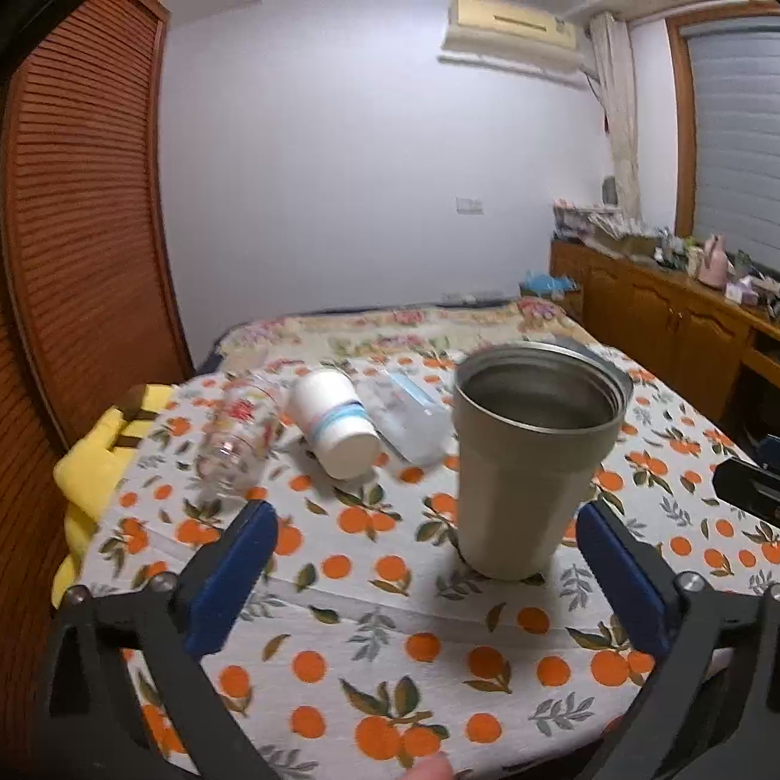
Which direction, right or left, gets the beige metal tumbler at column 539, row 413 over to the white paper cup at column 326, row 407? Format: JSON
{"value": "left"}
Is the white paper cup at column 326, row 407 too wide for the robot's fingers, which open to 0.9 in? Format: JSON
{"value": true}
